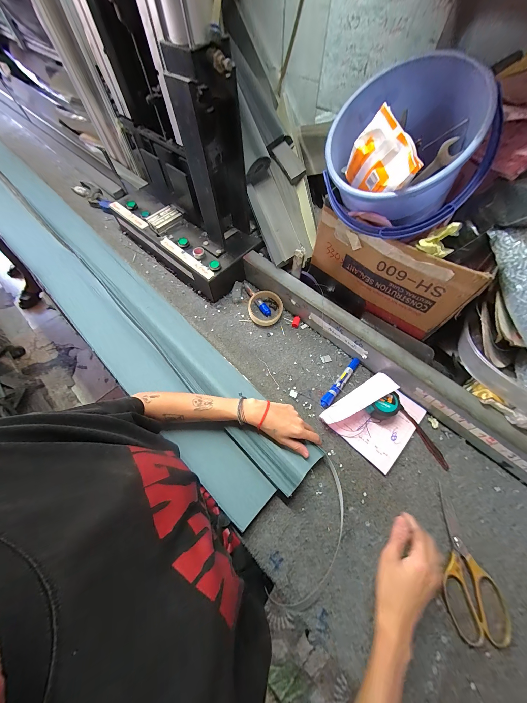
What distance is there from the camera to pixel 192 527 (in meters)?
0.250

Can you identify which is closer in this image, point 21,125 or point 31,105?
point 31,105

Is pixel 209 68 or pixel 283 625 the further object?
pixel 283 625

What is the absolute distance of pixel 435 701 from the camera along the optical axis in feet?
1.009

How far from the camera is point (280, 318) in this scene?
588mm

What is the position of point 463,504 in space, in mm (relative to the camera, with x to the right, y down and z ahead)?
(351, 269, 409)

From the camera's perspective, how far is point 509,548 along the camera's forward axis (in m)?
0.380

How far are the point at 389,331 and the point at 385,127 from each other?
34.6 cm

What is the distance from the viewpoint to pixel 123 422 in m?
0.318

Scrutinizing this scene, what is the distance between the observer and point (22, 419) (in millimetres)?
233

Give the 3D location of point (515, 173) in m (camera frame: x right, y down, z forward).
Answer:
(0.338, -0.240, 0.313)

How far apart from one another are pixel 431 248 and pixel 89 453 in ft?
1.740

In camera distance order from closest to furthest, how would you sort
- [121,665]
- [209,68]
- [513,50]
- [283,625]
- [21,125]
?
[121,665]
[209,68]
[513,50]
[283,625]
[21,125]

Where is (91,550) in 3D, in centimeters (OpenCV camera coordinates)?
(-13.0, 15.1, 17.6)

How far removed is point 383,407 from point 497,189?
371 mm

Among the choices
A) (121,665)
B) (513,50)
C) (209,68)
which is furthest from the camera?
(513,50)

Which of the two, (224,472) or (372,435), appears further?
(372,435)

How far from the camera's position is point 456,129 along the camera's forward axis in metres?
0.350

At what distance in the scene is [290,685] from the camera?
0.884 meters

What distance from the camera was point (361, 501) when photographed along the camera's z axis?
0.415 metres

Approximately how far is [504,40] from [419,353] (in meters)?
0.559

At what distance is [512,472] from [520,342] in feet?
0.778

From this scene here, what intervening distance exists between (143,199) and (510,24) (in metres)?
0.849
